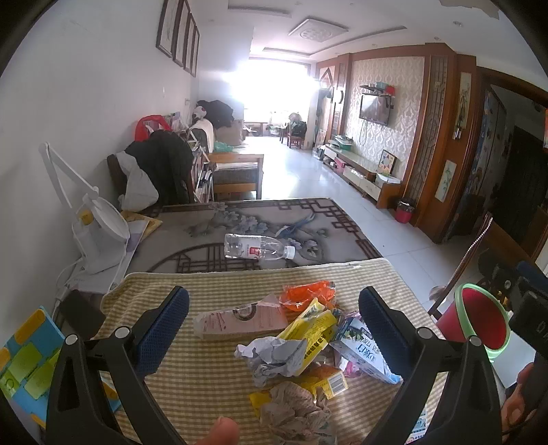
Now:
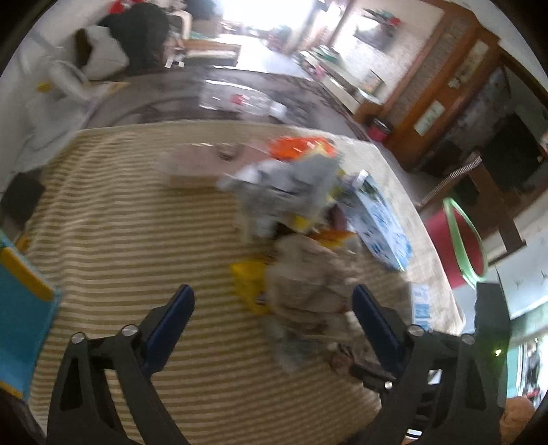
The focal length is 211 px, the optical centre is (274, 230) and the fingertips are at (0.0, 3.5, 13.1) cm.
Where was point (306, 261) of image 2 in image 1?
[286, 401]
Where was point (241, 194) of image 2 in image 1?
[247, 360]
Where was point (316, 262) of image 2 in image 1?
[292, 402]
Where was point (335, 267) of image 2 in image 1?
[303, 404]
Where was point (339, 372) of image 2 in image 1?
out of view
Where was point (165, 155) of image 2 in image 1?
[197, 319]
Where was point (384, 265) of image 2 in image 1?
[380, 380]
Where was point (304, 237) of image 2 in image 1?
[289, 384]
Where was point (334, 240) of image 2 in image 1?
[320, 378]
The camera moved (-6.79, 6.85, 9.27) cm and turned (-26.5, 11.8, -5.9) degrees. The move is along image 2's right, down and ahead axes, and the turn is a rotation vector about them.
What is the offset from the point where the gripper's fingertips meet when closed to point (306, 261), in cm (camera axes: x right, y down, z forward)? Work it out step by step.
Match in image 1: (286, 401)
Lens distortion: significant, but it mostly cancels in the depth
Corrected for the turn = (286, 401) rotated by (26.5, -11.8, 5.9) degrees = (234, 276)
Shift in x = 234 − 306 = -72 px
Pixels from centre = 234 − 274 = -40 px
Depth = (focal length × move right − pixels from centre × move ahead) / shift = (211 × (-6.79) − (-40) × 9.27) / (-72) = (-1432.69 − (-370.8)) / (-72) = -1061.89 / (-72) = 14.7 cm
Right of the camera = (x − centre x) × depth / focal length = (306 − 274) × 14.7 / 211 = 2.2 cm
Down from the camera = (y − centre y) × depth / focal length = (261 − 230) × 14.7 / 211 = 2.2 cm
Offset = (right, down, depth) − fingertips = (2.2, 2.2, 14.7) − (0.0, 3.5, 13.1) = (2.2, -1.3, 1.6) cm
Is that point where the fingertips would close? no
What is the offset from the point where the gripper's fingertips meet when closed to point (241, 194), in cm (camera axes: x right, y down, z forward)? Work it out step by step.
Match in image 1: (247, 360)
Lens distortion: too large to triangulate
Depth by eye ≈ 15.9 cm
Right of the camera = (x − centre x) × depth / focal length = (241 − 274) × 15.9 / 211 = -2.5 cm
Down from the camera = (y − centre y) × depth / focal length = (194 − 230) × 15.9 / 211 = -2.7 cm
Offset = (right, down, depth) − fingertips = (-2.5, -2.7, 15.9) − (0.0, 3.5, 13.1) = (-2.5, -6.2, 2.8) cm
Is that point where the fingertips would close? no
